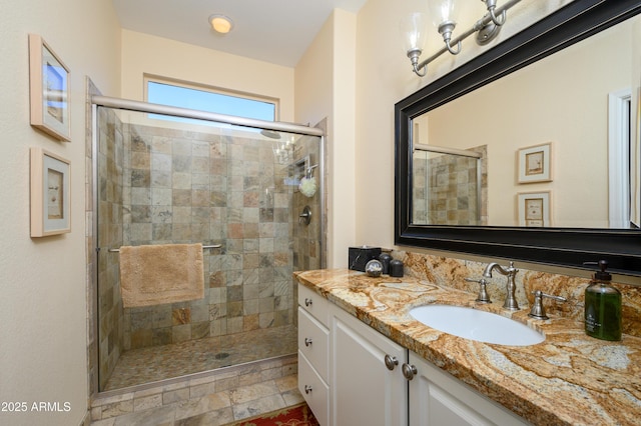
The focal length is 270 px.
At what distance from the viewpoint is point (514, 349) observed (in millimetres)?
649

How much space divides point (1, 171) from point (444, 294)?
1.54 m

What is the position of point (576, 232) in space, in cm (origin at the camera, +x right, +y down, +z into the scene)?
(77, 6, 82)

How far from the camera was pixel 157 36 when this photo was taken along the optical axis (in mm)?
2209

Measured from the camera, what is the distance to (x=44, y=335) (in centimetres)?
100

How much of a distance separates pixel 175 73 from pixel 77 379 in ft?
7.18

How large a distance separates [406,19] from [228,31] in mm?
1493

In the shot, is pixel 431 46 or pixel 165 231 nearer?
pixel 431 46

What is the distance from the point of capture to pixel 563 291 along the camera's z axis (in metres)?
0.84

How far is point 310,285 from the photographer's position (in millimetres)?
1375

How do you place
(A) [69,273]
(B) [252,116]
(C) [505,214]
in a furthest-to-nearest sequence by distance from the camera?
(B) [252,116]
(A) [69,273]
(C) [505,214]

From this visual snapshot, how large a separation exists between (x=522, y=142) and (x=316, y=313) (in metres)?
1.10

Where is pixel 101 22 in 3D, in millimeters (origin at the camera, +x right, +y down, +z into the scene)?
(-1318, -1150, 1652)

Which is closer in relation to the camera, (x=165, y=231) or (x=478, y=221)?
(x=478, y=221)

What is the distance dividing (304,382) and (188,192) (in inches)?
63.8

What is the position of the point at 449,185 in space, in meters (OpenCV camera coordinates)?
(0.60, -0.13, 1.28)

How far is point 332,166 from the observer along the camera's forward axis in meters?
1.95

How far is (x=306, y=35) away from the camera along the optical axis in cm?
220

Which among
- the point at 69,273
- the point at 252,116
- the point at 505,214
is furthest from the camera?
the point at 252,116

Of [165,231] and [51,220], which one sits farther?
[165,231]

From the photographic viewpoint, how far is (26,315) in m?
0.90

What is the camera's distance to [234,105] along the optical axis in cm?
257

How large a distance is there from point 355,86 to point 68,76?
1.58 meters
